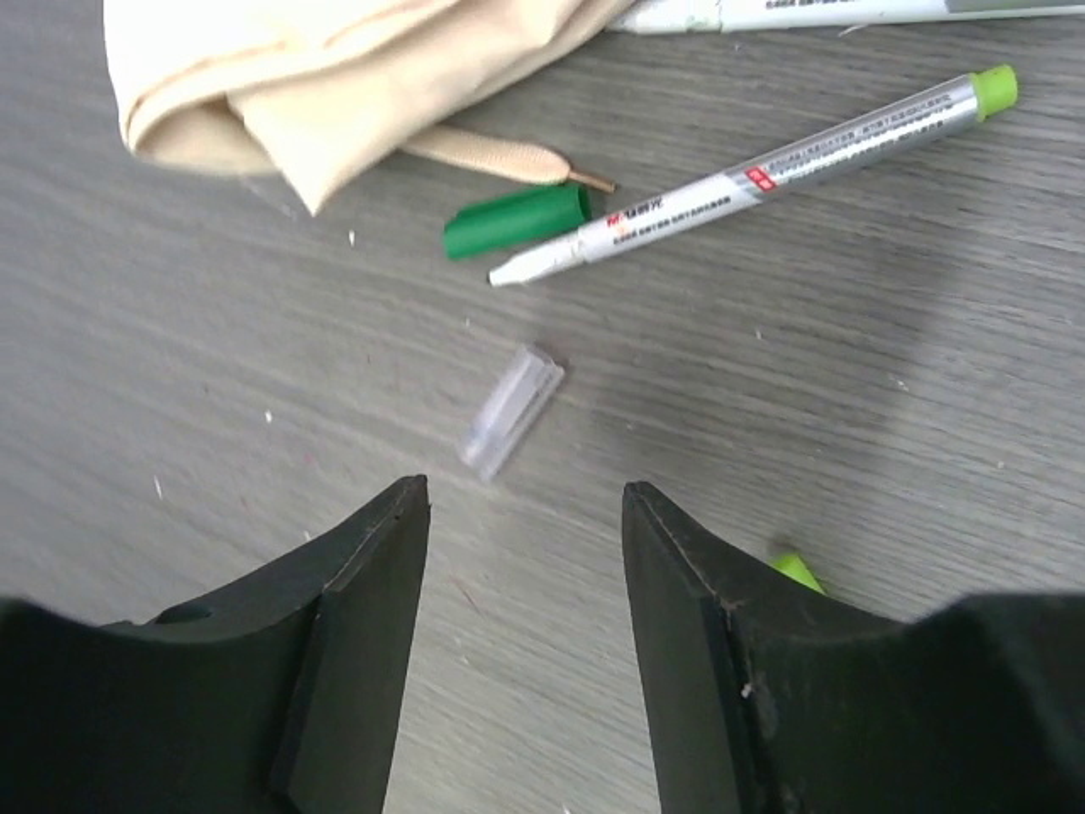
<question>How much jaw opening does the green cap at pixel column 516, row 221 require?</question>
<answer>~1.4 centimetres</answer>
<question>Longest side of the green cap at pixel column 516, row 221 — how long?</question>
<answer>~4.2 centimetres</answer>
<question>i need the depth for the tan stick at pixel column 500, row 158</question>
<answer>~18.6 centimetres</answer>
